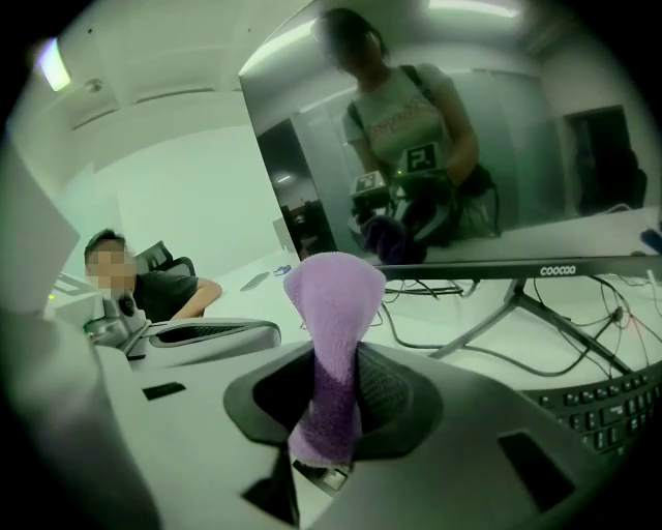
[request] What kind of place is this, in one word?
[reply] Office
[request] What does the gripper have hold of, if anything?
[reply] It is holding a piece of fuzzy purple cloth.
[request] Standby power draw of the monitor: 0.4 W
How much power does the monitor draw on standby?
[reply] 0.4 W
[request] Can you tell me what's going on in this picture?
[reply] A gripper holds a soft purple item in front of a monitor on a white desk, with a person reflected in the dark screen and another person seated off to the left.
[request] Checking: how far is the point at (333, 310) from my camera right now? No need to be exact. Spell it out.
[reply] Four inches
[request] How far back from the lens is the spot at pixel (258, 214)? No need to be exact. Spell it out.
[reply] Seventy inches
